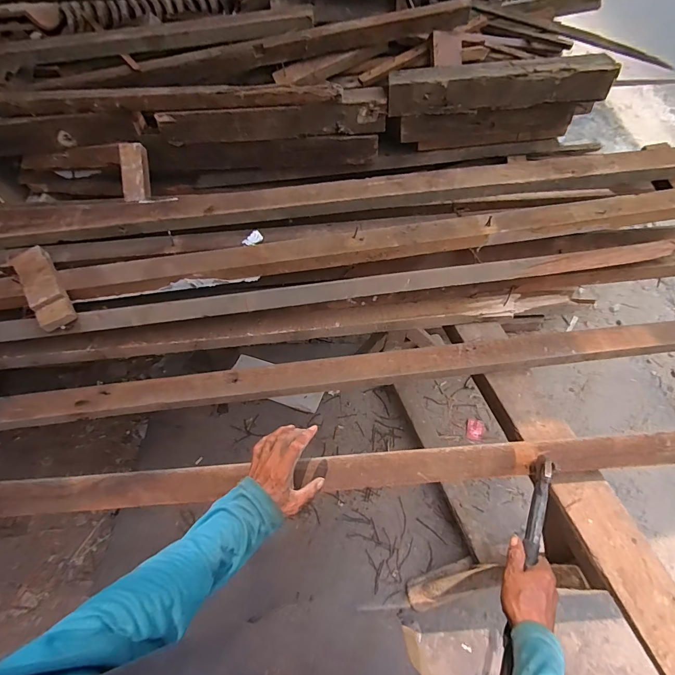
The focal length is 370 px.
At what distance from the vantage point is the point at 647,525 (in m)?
1.319

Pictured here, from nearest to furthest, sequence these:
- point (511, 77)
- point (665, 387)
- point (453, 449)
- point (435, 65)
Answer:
point (453, 449) < point (511, 77) < point (435, 65) < point (665, 387)

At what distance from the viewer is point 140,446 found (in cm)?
154.0

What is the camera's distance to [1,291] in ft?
2.611

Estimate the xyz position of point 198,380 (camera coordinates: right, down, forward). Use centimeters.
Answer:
(-28.6, 9.1, 77.6)

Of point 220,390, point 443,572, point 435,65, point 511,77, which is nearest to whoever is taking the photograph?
point 220,390

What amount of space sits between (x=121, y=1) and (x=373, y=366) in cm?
152.2

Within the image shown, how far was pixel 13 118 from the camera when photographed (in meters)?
1.132

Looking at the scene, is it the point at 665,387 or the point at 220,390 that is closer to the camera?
the point at 220,390

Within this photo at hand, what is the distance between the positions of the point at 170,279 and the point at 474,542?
124.0 centimetres

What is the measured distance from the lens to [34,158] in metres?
1.172

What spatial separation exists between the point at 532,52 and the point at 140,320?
4.552 ft

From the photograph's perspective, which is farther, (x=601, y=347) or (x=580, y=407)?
(x=580, y=407)

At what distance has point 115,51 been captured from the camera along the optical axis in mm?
1141

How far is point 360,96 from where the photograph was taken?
106.8cm

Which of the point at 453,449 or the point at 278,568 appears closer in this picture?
the point at 453,449

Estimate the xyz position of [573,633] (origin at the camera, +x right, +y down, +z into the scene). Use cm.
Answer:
(74.4, 93.5, 114.3)

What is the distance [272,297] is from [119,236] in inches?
15.18

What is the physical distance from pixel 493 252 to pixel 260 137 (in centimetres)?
73.9

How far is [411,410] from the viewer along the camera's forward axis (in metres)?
1.474

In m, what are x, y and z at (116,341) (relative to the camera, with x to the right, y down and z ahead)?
(-0.490, 0.011, 0.840)

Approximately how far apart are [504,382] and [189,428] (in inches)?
51.26

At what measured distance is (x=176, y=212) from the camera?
860mm
